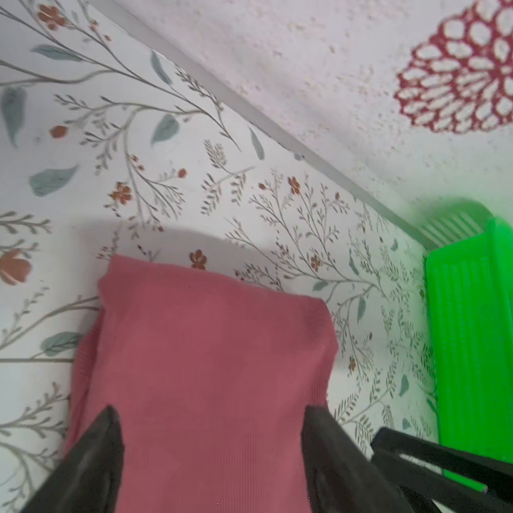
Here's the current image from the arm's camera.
Does the maroon cloth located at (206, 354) appear on the left or right relative to the tool tip? -> left
Measured only along the gripper's pointing direction, how far away from the fingertips is the maroon cloth? Measure in mm. Leave out the unit. -> 85
